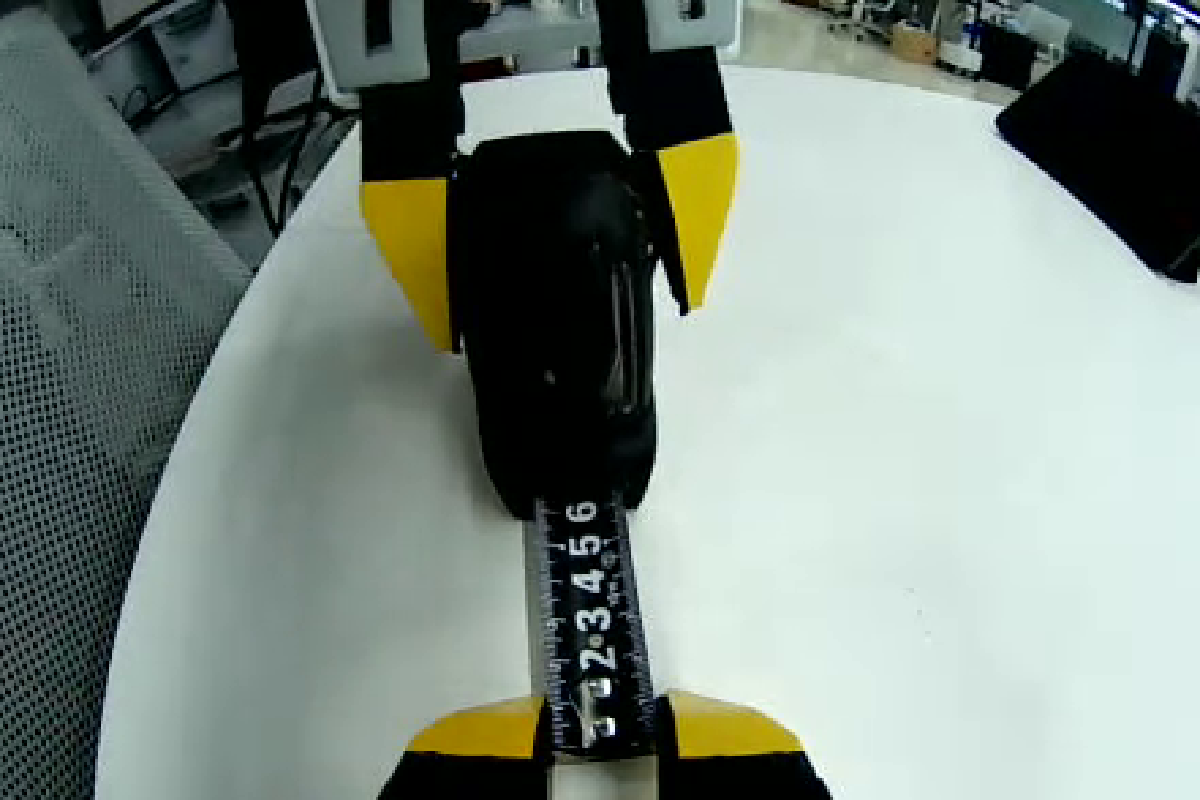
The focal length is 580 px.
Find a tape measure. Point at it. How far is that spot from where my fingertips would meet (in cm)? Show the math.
Where the fingertips would meet: at (606, 693), depth ≈ 12.5 cm
Tape measure: at (600, 692), depth ≈ 11.8 cm
Ahead = object depth - fingertip depth = 11.8 - 12.5 = -0.7 cm
Right of the fingertips ≈ -0.2 cm
Down from the fingertips ≈ -0.4 cm
Distance = sqrt(ahead^2 + right^2 + down^2) = sqrt((-0.7)^2 + (-0.2)^2 + (-0.4)^2) = 0.8 cm
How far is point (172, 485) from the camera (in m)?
0.171
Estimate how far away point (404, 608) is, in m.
0.142
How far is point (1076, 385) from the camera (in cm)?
18.1
